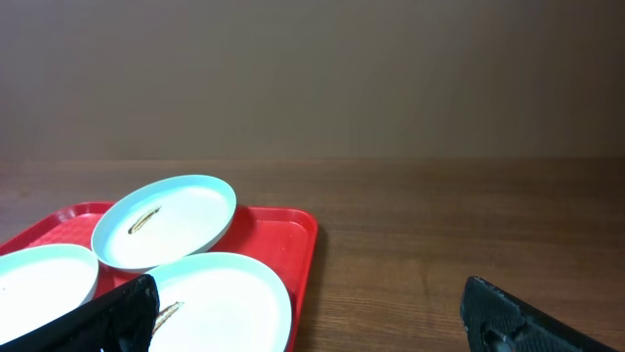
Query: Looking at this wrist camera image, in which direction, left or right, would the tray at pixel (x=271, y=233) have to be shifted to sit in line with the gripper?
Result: right
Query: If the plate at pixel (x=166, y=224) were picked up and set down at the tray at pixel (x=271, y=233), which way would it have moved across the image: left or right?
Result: right
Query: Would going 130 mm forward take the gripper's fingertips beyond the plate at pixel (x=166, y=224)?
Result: no
